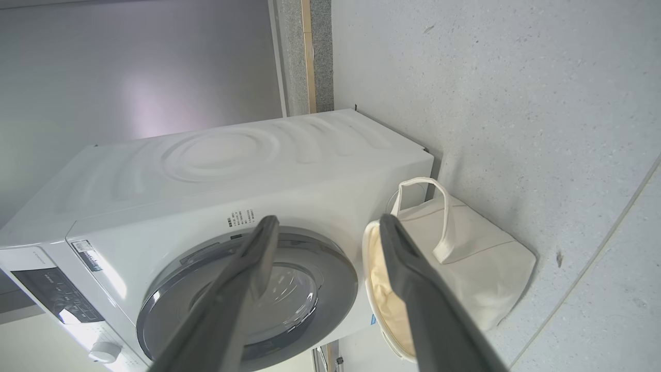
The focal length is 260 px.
1. Of the two, the point at (193, 57) and the point at (70, 310), which is closest to the camera?
the point at (70, 310)
2. At what distance from the camera does the point at (545, 195) appear in cm? Round it.
39 centimeters
3. Using depth, how far is the point at (421, 150) from the point at (545, 195) in cm? Round it.
25 centimeters
4. I need to know which of the point at (266, 146) and the point at (166, 174) is farther from the camera.
the point at (266, 146)
5. Please verify whether the lens is less than 74 centimeters from the point at (421, 150). Yes or no?
yes
